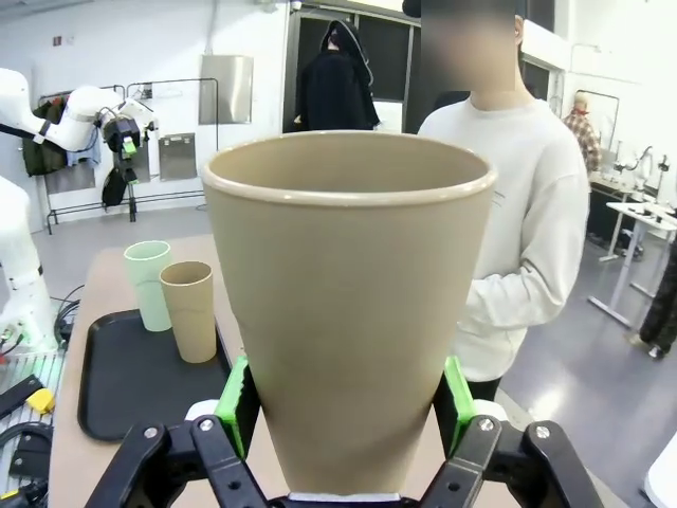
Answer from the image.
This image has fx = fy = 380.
Find the real distance, not the image one, between the point at (508, 272) and the point at (408, 166).
Approximately 64.4 centimetres
how about the point at (288, 451), is it farther than 9 centimetres from the camera
Answer yes or no.
Yes
Camera distance of the point at (642, 278)?
Approximately 308.8 centimetres
Please tell me the depth of the point at (508, 272) as seen from the camera.
Approximately 69.0 centimetres
What's the distance between the point at (288, 451) and the point at (607, 39)?
Approximately 640.0 centimetres
What is the distance between the camera and the point at (330, 334)?
Approximately 8.3 centimetres
Tell me the distance from the viewpoint to the point at (639, 119).
Approximately 377.2 centimetres
